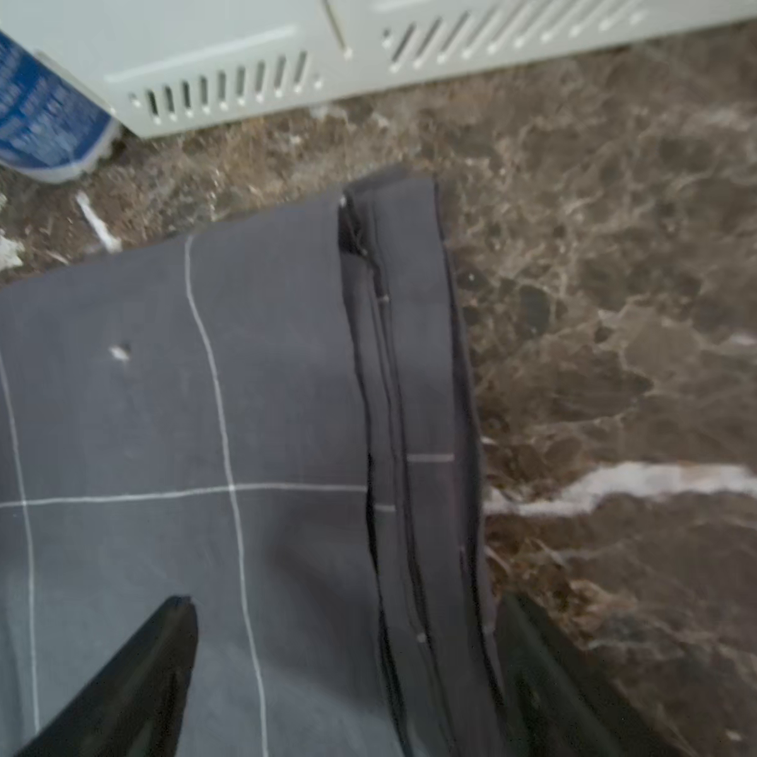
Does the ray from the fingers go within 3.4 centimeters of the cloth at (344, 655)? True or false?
true
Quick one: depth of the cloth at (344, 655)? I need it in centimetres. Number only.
11.2
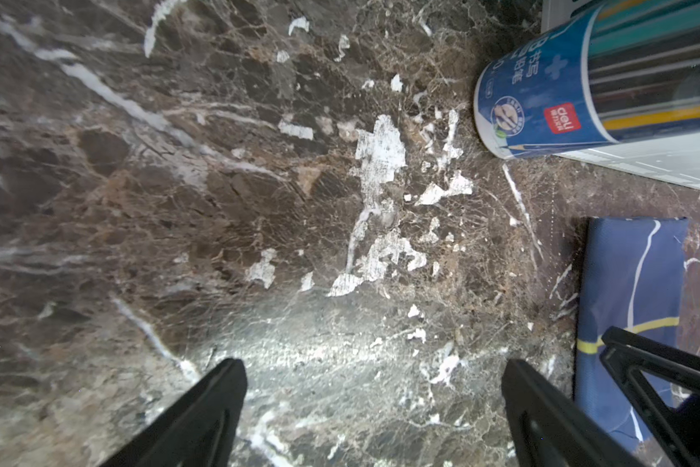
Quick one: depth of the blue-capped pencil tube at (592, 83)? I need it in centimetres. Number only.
12.8
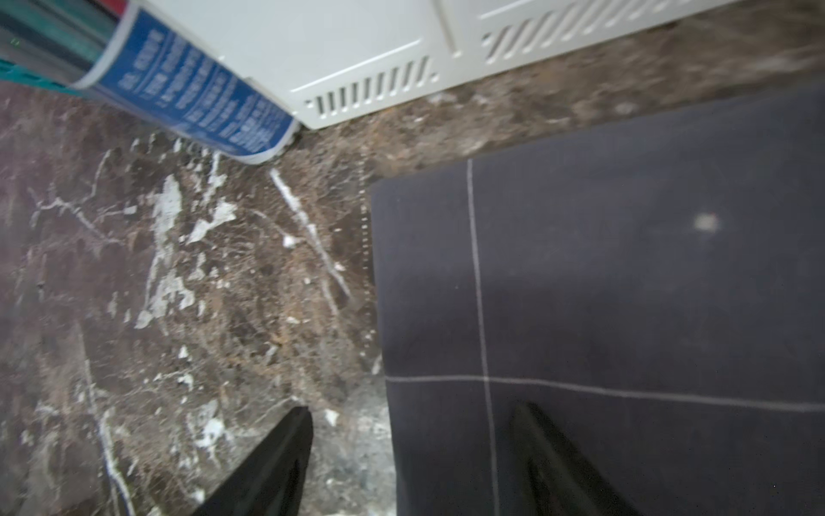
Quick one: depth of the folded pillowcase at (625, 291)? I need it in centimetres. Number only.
9.1
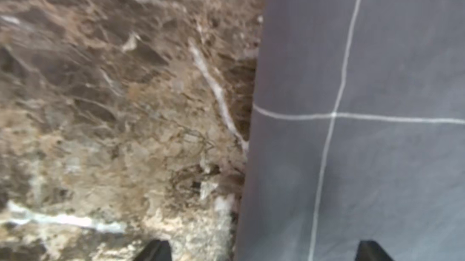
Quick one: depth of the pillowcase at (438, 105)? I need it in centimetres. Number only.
11.0
